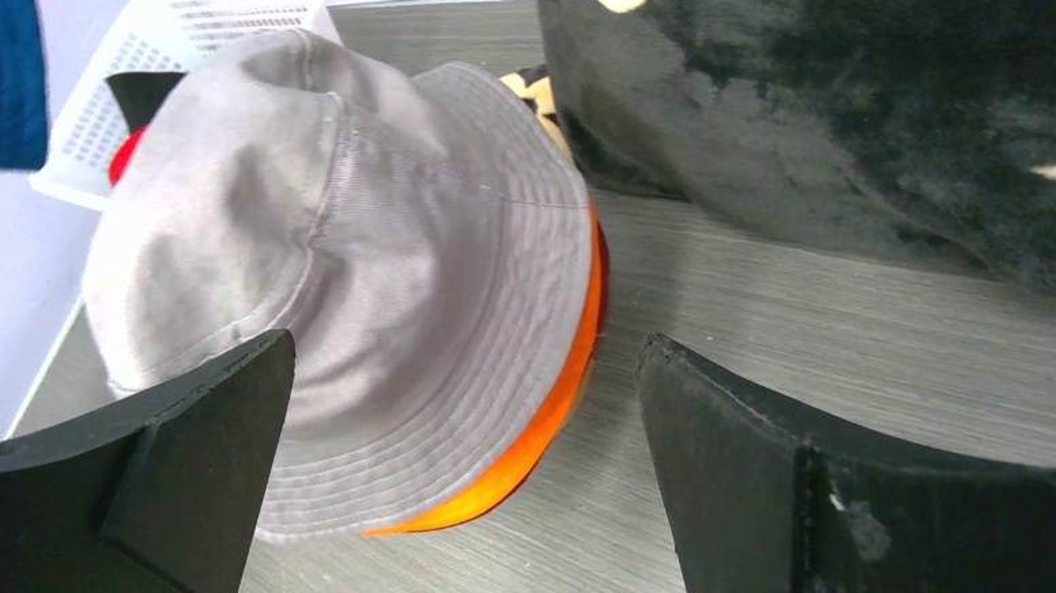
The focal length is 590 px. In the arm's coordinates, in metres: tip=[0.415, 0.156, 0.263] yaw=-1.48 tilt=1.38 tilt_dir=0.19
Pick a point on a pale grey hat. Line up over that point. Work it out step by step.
Pale grey hat: pixel (353, 208)
Spot straight below the gripper: (648, 478)
Error right in the image: about -0.039 m
Error up in the image: about 0.054 m
Image right, in the arm's axes = (cos(yaw), sin(yaw)) = (cos(-1.48), sin(-1.48)) = (0.091, -0.996)
Image up, in the arm's axes = (-sin(yaw), cos(yaw)) = (0.996, 0.091)
Move = error right * image right + error up * image up = -0.039 * (0.091, -0.996) + 0.054 * (0.996, 0.091) = (0.050, 0.044) m
New position = tip + move = (0.415, 0.156) + (0.050, 0.044) = (0.465, 0.200) m
Distance to move = sqrt(0.050^2 + 0.044^2) = 0.067 m
Lined up to begin with (within 0.02 m)? 0.067 >= 0.02, so no
